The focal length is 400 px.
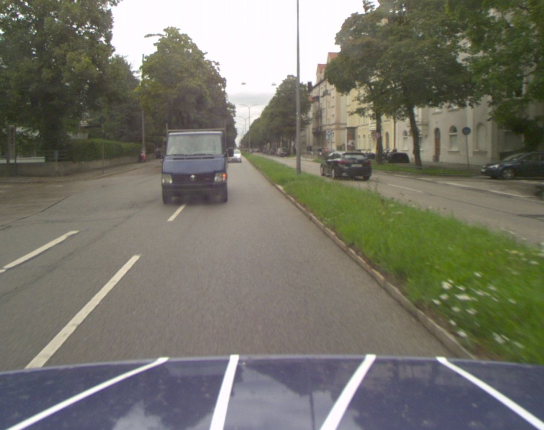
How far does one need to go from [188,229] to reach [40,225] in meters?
3.81

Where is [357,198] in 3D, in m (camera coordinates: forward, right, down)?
(10.60, 2.12, -0.48)

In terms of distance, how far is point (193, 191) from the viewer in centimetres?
1085

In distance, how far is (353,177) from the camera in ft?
59.2

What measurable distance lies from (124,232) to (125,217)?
6.35 feet

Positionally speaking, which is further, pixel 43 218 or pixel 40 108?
pixel 40 108

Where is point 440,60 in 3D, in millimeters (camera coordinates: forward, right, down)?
(22505, 9312, -8723)

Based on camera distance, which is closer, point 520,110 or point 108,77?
point 108,77

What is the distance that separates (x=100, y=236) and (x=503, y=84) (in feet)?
75.4

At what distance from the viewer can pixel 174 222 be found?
9.15 meters

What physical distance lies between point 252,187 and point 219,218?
7.94 metres

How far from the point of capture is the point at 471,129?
34.5 m

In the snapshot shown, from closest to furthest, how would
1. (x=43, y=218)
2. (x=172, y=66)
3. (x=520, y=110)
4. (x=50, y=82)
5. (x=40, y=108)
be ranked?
1. (x=43, y=218)
2. (x=50, y=82)
3. (x=40, y=108)
4. (x=520, y=110)
5. (x=172, y=66)

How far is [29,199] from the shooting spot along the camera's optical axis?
556 inches

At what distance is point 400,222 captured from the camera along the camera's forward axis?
702cm

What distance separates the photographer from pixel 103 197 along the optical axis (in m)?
14.2

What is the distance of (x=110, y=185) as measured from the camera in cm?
1865

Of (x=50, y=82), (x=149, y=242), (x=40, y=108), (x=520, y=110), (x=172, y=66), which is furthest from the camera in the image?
(x=172, y=66)

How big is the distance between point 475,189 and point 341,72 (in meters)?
17.9

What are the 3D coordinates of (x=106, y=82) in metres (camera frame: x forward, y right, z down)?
(21.22, -9.50, -7.48)

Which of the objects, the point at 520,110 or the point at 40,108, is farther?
the point at 520,110

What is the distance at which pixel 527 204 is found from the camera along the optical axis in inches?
539

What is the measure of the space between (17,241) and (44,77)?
14894 mm
